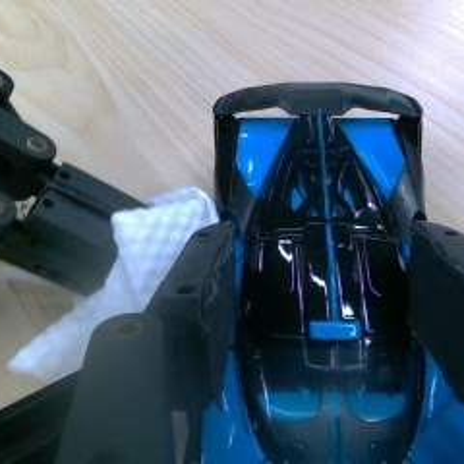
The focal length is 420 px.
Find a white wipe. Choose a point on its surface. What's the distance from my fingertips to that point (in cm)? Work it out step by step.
Where the fingertips would meet: at (318, 255), depth ≈ 11.2 cm
White wipe: at (153, 229), depth ≈ 10.6 cm
Ahead = object depth - fingertip depth = 10.6 - 11.2 = -0.6 cm
Right of the fingertips ≈ -4.2 cm
Down from the fingertips ≈ -0.7 cm
Distance = √(ahead² + right² + down²) = √((-0.6)² + (-4.2)² + (-0.7)²) = 4.3 cm
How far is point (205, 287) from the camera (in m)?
0.07
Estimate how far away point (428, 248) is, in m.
0.08
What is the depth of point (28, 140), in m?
0.11
